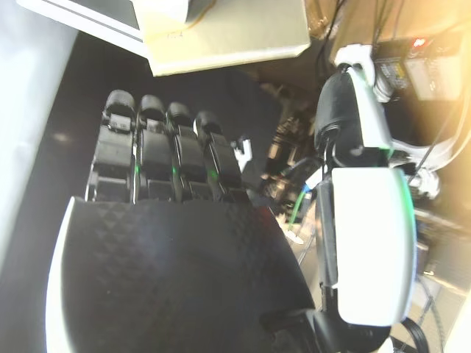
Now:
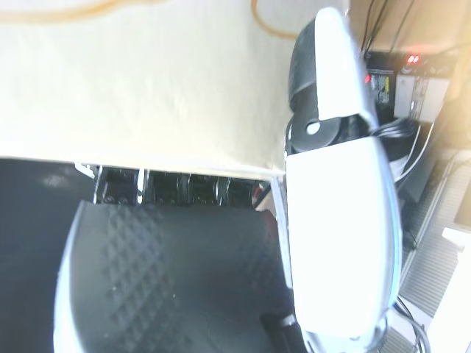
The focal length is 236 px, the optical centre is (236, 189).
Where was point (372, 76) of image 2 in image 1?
[384, 65]
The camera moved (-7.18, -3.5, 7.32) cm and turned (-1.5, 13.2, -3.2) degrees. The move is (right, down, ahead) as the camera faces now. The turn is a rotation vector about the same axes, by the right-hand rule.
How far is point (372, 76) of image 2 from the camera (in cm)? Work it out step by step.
Match in image 1: (384, 65)
Lens distortion: too large to triangulate
Depth by eye ≈ 49.5 cm
